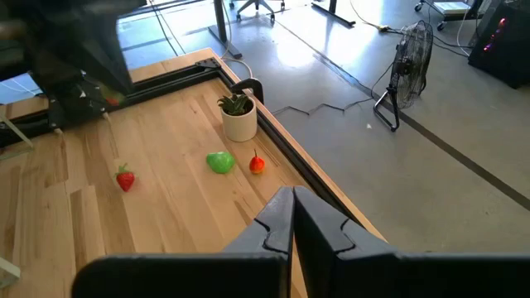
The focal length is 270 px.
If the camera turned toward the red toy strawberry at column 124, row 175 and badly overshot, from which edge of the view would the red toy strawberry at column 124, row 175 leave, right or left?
Right.
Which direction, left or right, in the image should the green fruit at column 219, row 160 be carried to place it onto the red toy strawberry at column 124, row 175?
Left.
